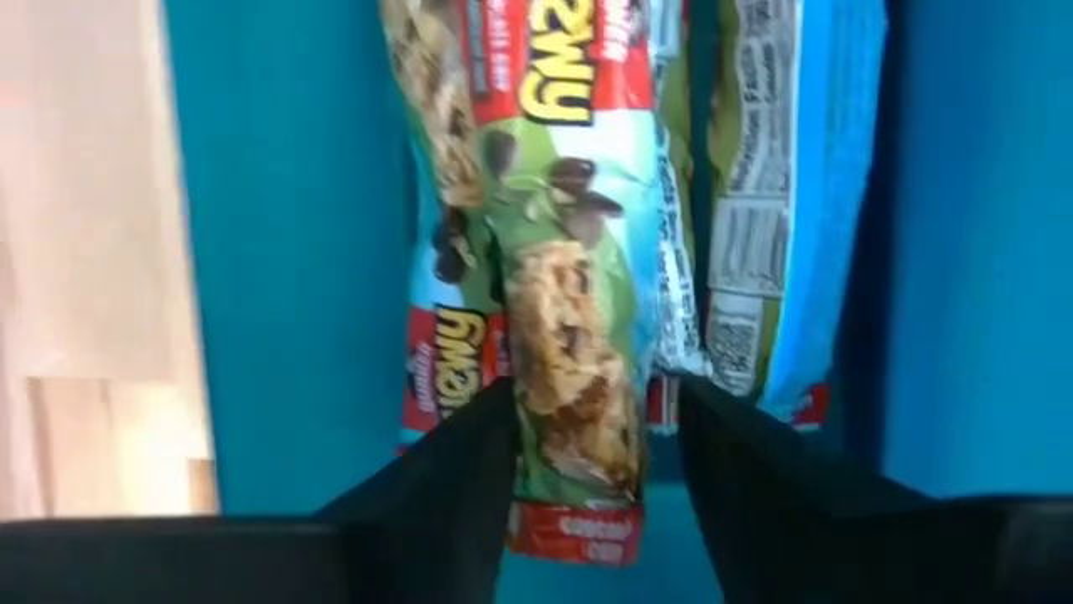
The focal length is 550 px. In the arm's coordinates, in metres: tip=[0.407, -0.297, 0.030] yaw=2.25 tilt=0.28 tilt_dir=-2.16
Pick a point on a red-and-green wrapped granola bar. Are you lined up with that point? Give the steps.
Red-and-green wrapped granola bar: at (562, 338)
Where the gripper would land: (598, 395)
Offset right in the image ~ -0.007 m
Offset up in the image ~ 0.013 m
Image right, in the arm's axes = (cos(yaw), sin(yaw)) = (cos(2.25), sin(2.25)) = (-0.628, 0.778)
Image up, in the arm's axes = (-sin(yaw), cos(yaw)) = (-0.778, -0.628)
Move = offset right * image right + offset up * image up = -0.007 * (-0.628, 0.778) + 0.013 * (-0.778, -0.628) = (-0.006, -0.014) m
Target = tip + move = (0.407, -0.297) + (-0.006, -0.014) = (0.401, -0.311) m
Distance to move = sqrt((-0.006)**2 + (-0.014)**2) = 0.015 m
Lined up (within 0.02 m)? 0.015 < 0.02, so yes
